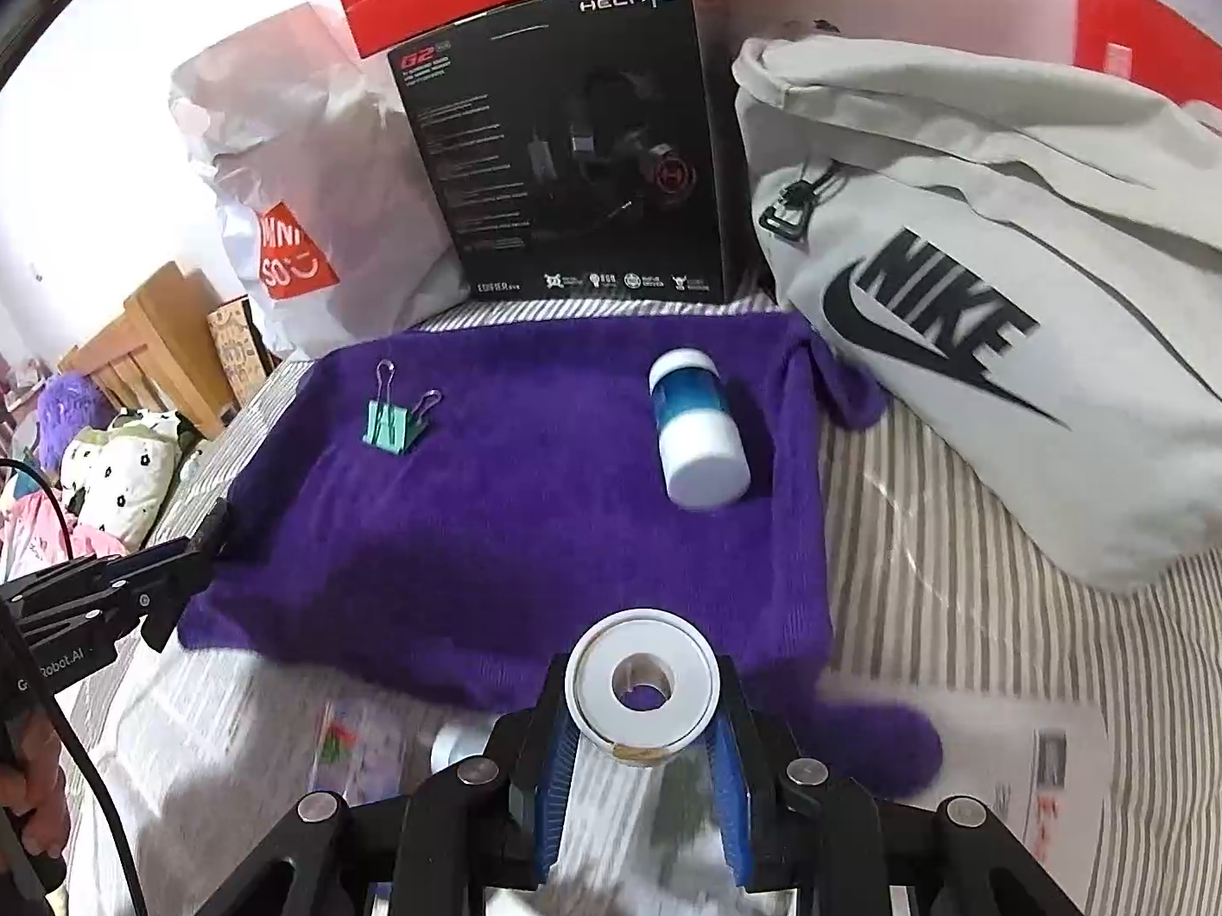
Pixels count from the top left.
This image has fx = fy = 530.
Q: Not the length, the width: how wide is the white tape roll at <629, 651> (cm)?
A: 3 centimetres
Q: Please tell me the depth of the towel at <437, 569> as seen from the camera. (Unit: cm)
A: 24 centimetres
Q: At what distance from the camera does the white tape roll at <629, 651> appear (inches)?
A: 4 inches
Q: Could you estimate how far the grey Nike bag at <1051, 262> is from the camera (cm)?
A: 14 centimetres
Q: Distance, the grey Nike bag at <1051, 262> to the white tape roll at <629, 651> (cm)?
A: 21 centimetres
